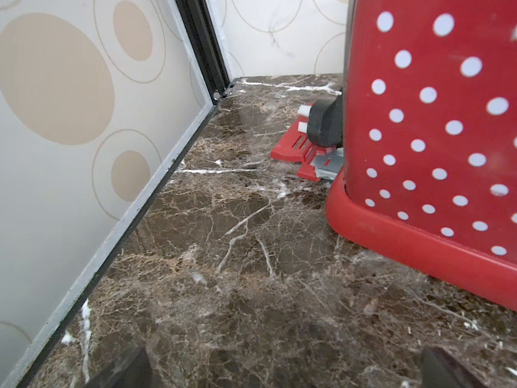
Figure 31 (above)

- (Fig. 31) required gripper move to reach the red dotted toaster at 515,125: 9 centimeters to the right, 6 centimeters up, 4 centimeters forward
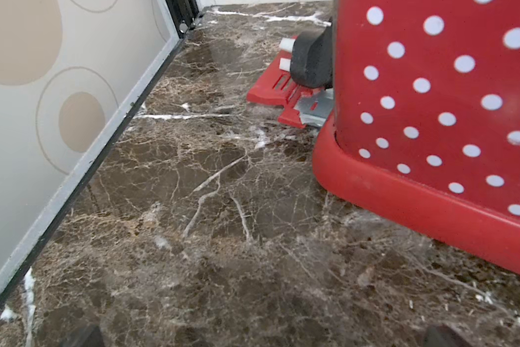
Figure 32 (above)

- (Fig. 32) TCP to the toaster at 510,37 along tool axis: 5 centimeters
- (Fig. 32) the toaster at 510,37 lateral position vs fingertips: 8 centimeters to the right
